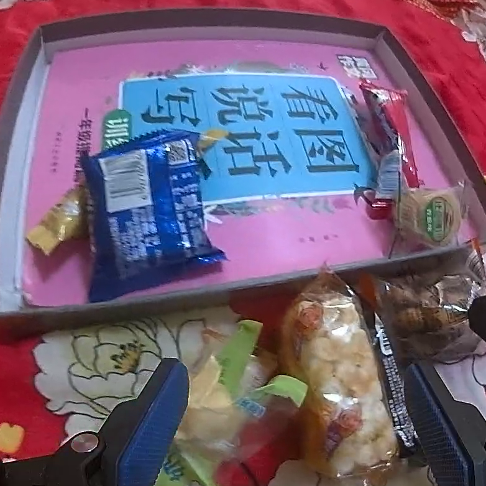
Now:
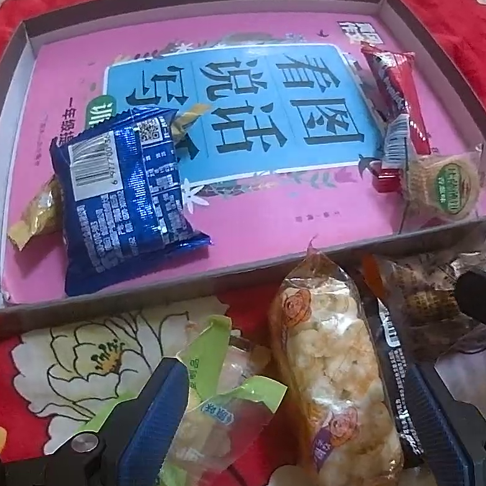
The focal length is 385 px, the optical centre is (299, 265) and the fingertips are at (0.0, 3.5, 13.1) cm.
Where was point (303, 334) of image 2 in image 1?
[316, 341]
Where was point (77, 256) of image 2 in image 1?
[106, 264]
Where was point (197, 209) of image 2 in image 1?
[211, 226]
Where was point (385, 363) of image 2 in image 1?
[381, 368]
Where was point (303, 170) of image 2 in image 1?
[305, 196]
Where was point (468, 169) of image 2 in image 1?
[453, 202]
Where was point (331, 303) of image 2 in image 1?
[339, 315]
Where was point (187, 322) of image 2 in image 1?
[205, 328]
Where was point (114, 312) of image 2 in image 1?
[136, 316]
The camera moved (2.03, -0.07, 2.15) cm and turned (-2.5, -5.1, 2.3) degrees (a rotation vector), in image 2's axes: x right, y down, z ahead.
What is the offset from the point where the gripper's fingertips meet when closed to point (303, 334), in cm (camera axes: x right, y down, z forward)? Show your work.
In image 1: (316, 341)
Lens distortion: small
Without the rotation = (316, 341) rotated by (2.5, 5.1, -2.3) degrees = (353, 323)
Parallax in x = 353 - 303 = 50 px
Pixels from centre = 353 - 299 = 54 px
Depth = (focal length · move right - pixels from centre · move ahead) / parallax = (385 · 2.03 - 54 · 2.15) / 50 = (781.55 - 116.1) / 50 = 665.45 / 50 = 13.3 cm
Right of the camera = (x - centre x) · depth / focal length = (303 - 299) · 13.3 / 385 = 0.1 cm
Down from the camera = (y - centre y) · depth / focal length = (334 - 265) · 13.3 / 385 = 2.4 cm
Offset = (right, down, depth) - fingertips = (0.1, 2.4, 13.3) - (0.0, 3.5, 13.1) = (0.1, -1.1, 0.2) cm
Is that point where the fingertips would close? maybe
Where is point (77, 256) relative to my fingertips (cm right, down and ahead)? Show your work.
In image 1: (106, 264)
Lens distortion: too large to triangulate
Depth by eye ≈ 14.0 cm
Right of the camera ≈ -9.2 cm
Down from the camera ≈ -0.3 cm
Offset = (right, down, depth) - fingertips = (-9.2, -0.3, 14.0) - (0.0, 3.5, 13.1) = (-9.2, -3.8, 0.9) cm
Is that point where the fingertips would close? no
